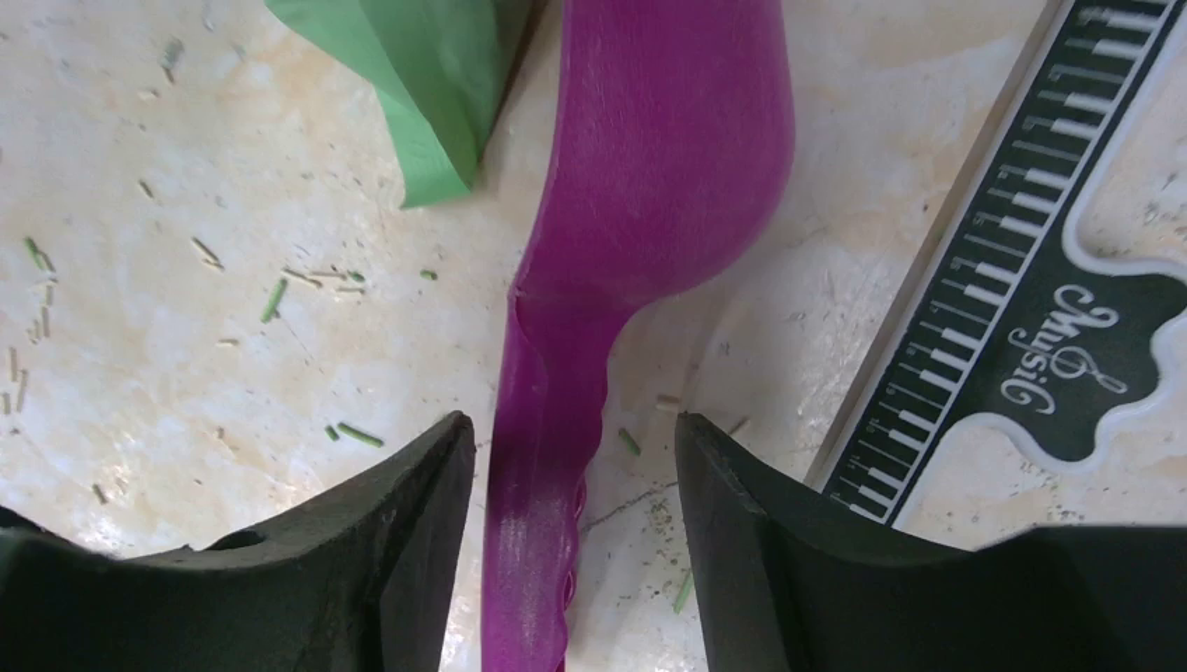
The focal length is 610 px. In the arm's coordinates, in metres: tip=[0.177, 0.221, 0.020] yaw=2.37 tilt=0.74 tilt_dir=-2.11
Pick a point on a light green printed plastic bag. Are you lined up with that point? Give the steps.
Light green printed plastic bag: pixel (426, 48)
Going straight down, the gripper lands at: (577, 423)
Offset right in the image ≈ -0.028 m
Offset up in the image ≈ 0.083 m
Image right, in the arm's axes = (cos(yaw), sin(yaw)) = (cos(2.37), sin(2.37)) = (-0.717, 0.697)
Image up, in the arm's axes = (-sin(yaw), cos(yaw)) = (-0.697, -0.717)
Move = offset right * image right + offset up * image up = -0.028 * (-0.717, 0.697) + 0.083 * (-0.697, -0.717) = (-0.038, -0.079) m
Goal = tip + move = (0.177, 0.221) + (-0.038, -0.079) = (0.139, 0.142) m
Distance to move = sqrt((-0.038)^2 + (-0.079)^2) = 0.088 m
Lined up (within 0.02 m)? 0.088 >= 0.02, so no
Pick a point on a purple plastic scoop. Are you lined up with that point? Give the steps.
Purple plastic scoop: pixel (669, 167)
Going straight down, the gripper lands at: (577, 423)
Offset right in the image ≈ 0.024 m
Offset up in the image ≈ 0.056 m
Image right, in the arm's axes = (cos(yaw), sin(yaw)) = (cos(2.37), sin(2.37)) = (-0.717, 0.697)
Image up, in the arm's axes = (-sin(yaw), cos(yaw)) = (-0.697, -0.717)
Move = offset right * image right + offset up * image up = 0.024 * (-0.717, 0.697) + 0.056 * (-0.697, -0.717) = (-0.056, -0.023) m
Goal = tip + move = (0.177, 0.221) + (-0.056, -0.023) = (0.121, 0.198) m
Distance to move = sqrt((-0.056)^2 + (-0.023)^2) = 0.061 m
Lined up (within 0.02 m)? 0.061 >= 0.02, so no
